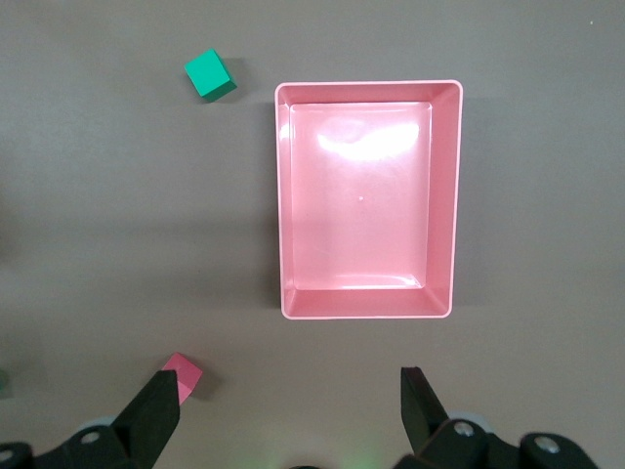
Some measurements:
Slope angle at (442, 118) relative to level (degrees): 83°
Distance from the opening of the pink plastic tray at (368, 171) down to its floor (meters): 0.089 m
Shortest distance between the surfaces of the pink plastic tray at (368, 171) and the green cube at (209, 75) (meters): 0.072 m
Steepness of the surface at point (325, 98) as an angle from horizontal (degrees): 81°
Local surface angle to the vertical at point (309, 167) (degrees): 89°
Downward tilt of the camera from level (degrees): 79°
